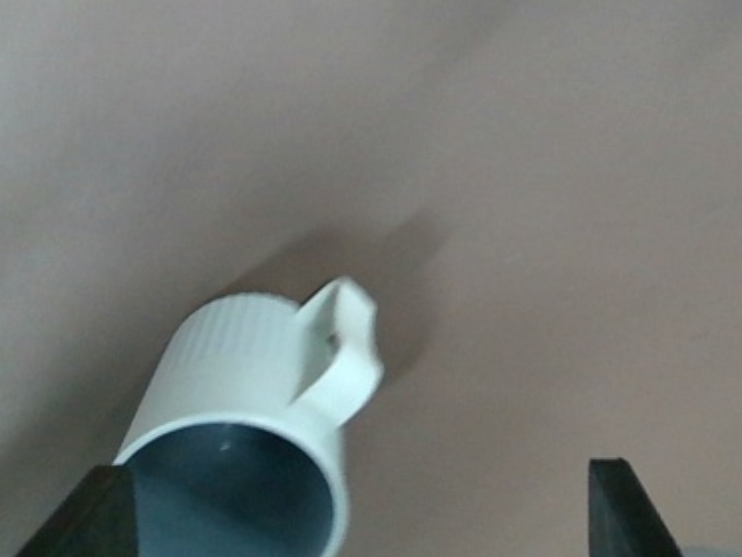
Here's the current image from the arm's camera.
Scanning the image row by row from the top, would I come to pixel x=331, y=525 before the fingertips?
No.
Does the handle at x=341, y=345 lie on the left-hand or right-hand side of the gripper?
Relative to the gripper, the handle at x=341, y=345 is on the left.
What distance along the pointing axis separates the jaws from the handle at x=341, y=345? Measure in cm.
Counting only the direction the gripper points, the handle at x=341, y=345 is ahead of the jaw tips by 10.0 cm.
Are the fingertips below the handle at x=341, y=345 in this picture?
Yes.
